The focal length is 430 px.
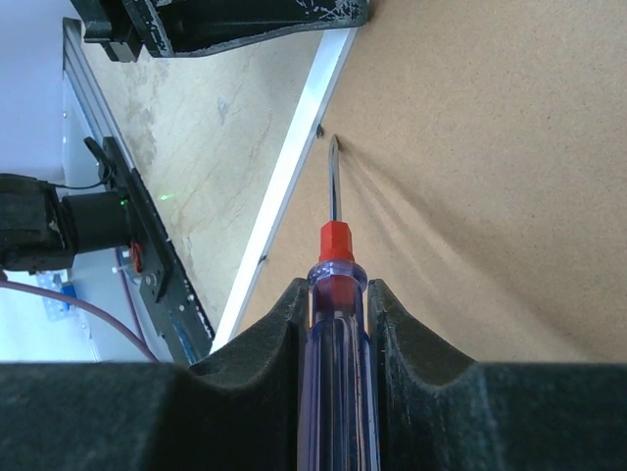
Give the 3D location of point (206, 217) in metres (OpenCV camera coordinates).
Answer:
(-0.088, -0.015, 0.361)

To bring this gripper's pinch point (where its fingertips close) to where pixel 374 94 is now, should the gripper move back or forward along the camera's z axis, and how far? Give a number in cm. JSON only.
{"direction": "forward", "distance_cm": 3.2}

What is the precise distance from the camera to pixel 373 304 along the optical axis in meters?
0.12

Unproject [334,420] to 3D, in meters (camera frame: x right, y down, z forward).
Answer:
(0.005, 0.047, 0.108)

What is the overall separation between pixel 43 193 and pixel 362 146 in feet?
1.19

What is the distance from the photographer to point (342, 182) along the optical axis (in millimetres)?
206

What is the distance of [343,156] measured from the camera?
20.3 centimetres

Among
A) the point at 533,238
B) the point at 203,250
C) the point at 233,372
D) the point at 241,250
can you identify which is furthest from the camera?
the point at 203,250

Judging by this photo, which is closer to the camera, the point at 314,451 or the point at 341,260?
the point at 314,451

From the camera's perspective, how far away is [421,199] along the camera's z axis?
0.558 ft

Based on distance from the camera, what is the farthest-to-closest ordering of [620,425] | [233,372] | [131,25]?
[131,25]
[233,372]
[620,425]

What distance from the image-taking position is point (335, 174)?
19.6 cm

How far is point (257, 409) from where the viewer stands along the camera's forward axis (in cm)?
5.7

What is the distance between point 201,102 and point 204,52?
0.16 meters

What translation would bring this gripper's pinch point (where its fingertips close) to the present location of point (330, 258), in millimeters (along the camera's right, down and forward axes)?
(-4, -10, -2)

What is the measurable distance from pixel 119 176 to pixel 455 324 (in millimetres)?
441

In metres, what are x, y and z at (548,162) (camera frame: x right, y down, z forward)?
(0.074, -0.023, 0.129)

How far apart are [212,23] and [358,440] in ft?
0.52

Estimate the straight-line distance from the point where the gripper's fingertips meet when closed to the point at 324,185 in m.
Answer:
0.08

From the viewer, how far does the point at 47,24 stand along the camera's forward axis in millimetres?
578

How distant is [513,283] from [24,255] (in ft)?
1.38

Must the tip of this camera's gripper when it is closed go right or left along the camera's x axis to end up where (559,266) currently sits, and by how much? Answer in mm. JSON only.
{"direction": "right", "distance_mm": 70}

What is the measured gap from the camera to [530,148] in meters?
0.13

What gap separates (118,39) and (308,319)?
123 mm

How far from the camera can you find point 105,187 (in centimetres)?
54.2

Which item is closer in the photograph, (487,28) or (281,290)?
(487,28)

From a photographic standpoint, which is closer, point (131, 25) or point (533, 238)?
point (533, 238)
